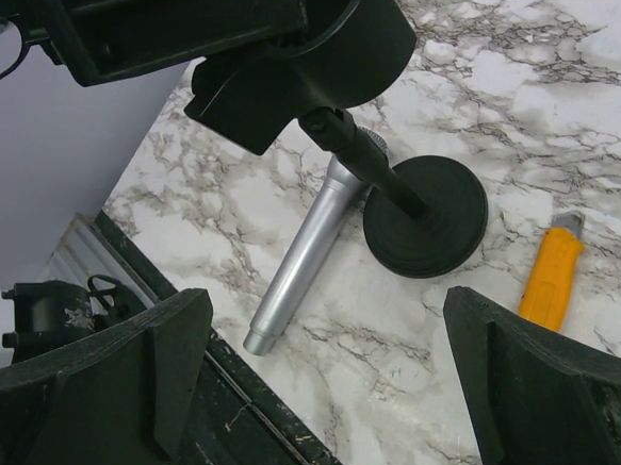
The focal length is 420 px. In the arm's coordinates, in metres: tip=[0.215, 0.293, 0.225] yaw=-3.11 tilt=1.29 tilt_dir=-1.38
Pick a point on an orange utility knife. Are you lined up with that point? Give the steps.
Orange utility knife: at (545, 299)
Going straight down, the gripper lands at: (465, 356)
Offset right in the picture ≈ 0.064 m
Offset up in the picture ≈ 0.033 m
Picture right, in the arm's axes = (cos(yaw), sin(yaw)) = (cos(-3.11), sin(-3.11)) = (-1.000, -0.032)
Picture up, in the arm's axes = (-sin(yaw), cos(yaw)) = (0.032, -1.000)
Move = offset right · picture right + offset up · picture up = 0.064 · (-1.000, -0.032) + 0.033 · (0.032, -1.000) = (-0.063, -0.035) m
Target = tip + move = (0.215, 0.293) + (-0.063, -0.035) = (0.152, 0.258) m
Length of the move = √((-0.063)² + (-0.035)²) = 0.072 m
Lined up (within 0.02 m)? 0.072 ≥ 0.02, so no
